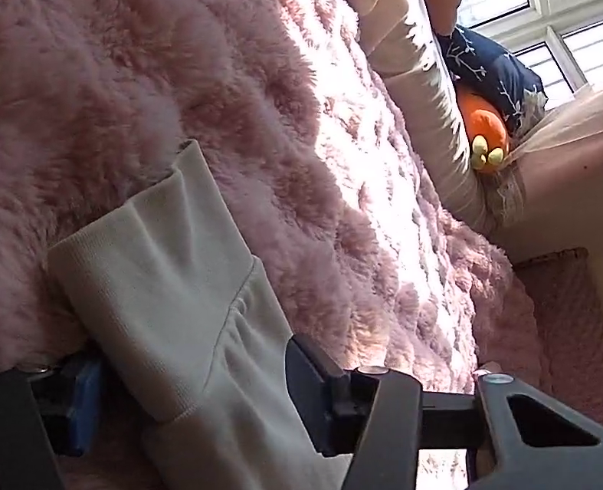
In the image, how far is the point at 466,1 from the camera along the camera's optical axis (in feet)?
6.663

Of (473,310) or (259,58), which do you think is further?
(473,310)

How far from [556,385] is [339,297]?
1982 millimetres

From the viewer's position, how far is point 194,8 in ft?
0.709

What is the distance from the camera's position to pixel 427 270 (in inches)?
31.22

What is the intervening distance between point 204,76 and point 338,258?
16.4 centimetres

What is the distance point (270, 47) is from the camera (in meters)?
0.324

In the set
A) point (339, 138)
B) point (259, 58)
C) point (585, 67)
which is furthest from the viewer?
point (585, 67)

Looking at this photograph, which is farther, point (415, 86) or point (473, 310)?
point (473, 310)

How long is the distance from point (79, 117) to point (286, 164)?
0.173m

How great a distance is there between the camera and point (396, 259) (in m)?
0.554

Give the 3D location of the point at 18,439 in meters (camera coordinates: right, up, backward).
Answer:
(-0.040, -0.029, -0.073)

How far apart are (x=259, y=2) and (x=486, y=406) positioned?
0.311 metres

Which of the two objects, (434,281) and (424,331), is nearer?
(424,331)

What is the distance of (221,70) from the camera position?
0.239 m

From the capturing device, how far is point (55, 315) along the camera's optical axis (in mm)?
120

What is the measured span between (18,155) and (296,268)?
0.574ft

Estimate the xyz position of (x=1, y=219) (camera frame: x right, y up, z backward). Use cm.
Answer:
(-6.5, 0.5, -11.2)

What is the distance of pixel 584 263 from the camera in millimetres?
2231

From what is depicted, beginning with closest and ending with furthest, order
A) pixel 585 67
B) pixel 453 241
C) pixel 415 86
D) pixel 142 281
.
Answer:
pixel 142 281 < pixel 415 86 < pixel 453 241 < pixel 585 67

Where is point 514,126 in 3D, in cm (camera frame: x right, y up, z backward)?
(62.7, 33.1, -156.2)

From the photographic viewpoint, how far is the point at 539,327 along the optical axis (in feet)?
6.907

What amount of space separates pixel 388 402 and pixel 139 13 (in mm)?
157
